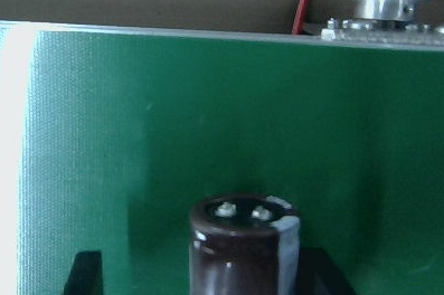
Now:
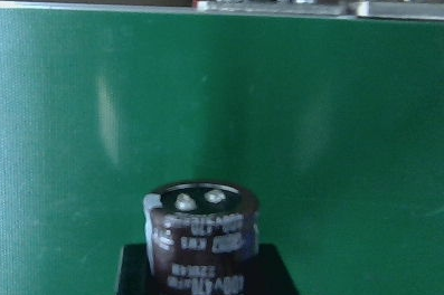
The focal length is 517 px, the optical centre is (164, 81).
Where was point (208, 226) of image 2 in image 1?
moved
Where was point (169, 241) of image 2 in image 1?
moved
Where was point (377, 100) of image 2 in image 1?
out of view
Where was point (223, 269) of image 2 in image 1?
moved
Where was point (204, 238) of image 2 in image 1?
moved
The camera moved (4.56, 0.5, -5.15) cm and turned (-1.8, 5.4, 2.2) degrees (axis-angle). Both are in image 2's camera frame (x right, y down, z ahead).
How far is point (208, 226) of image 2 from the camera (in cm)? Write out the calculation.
Same point in image 1: it moved, so can't triangulate
Depth ≈ 12.5 cm
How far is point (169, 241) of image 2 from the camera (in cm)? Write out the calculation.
Same point in image 1: it moved, so can't triangulate
Depth ≈ 12.7 cm
